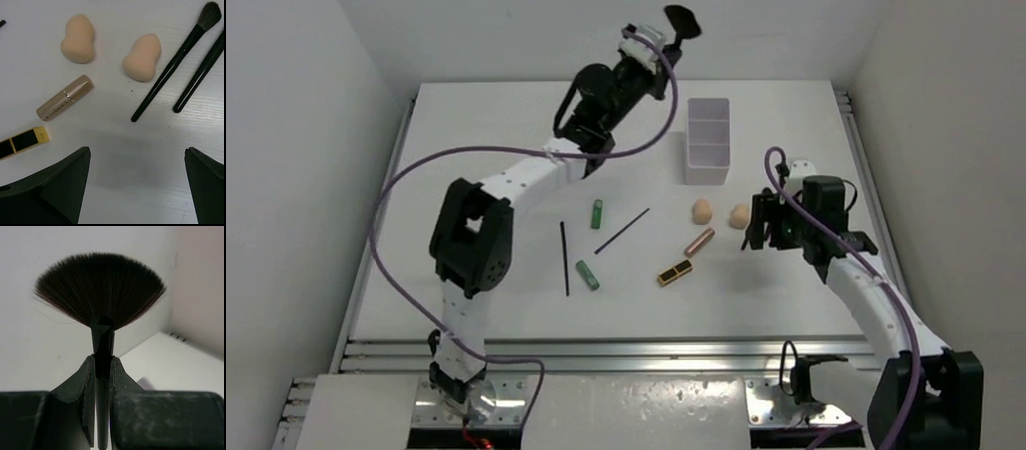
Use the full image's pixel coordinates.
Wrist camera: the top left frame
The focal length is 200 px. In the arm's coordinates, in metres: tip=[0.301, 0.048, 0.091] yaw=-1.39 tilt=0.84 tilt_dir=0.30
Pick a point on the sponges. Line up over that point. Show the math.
Sponges: at (79, 38)
Where the gripper would land: (148, 137)
Error right in the picture ≈ -0.079 m
Error up in the picture ≈ 0.119 m
Picture right, in the arm's axes = (cos(yaw), sin(yaw)) = (cos(-1.39), sin(-1.39)) = (0.180, -0.984)
Picture up, in the arm's axes = (-sin(yaw), cos(yaw)) = (0.984, 0.180)
Move = error right * picture right + error up * picture up = -0.079 * (0.180, -0.984) + 0.119 * (0.984, 0.180) = (0.103, 0.099) m
Goal = tip + move = (0.301, 0.048) + (0.103, 0.099) = (0.404, 0.147) m
Distance to move = sqrt(0.103^2 + 0.099^2) = 0.143 m
Already lined up (within 0.02 m)? 0.143 >= 0.02, so no
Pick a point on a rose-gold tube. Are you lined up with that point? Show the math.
Rose-gold tube: at (65, 98)
Where the gripper would land: (148, 137)
Error right in the picture ≈ -0.103 m
Error up in the picture ≈ 0.051 m
Picture right, in the arm's axes = (cos(yaw), sin(yaw)) = (cos(-1.39), sin(-1.39)) = (0.180, -0.984)
Picture up, in the arm's axes = (-sin(yaw), cos(yaw)) = (0.984, 0.180)
Move = error right * picture right + error up * picture up = -0.103 * (0.180, -0.984) + 0.051 * (0.984, 0.180) = (0.032, 0.111) m
Goal = tip + move = (0.301, 0.048) + (0.032, 0.111) = (0.333, 0.159) m
Distance to move = sqrt(0.032^2 + 0.111^2) = 0.116 m
Lined up (within 0.02 m)? 0.116 >= 0.02, so no
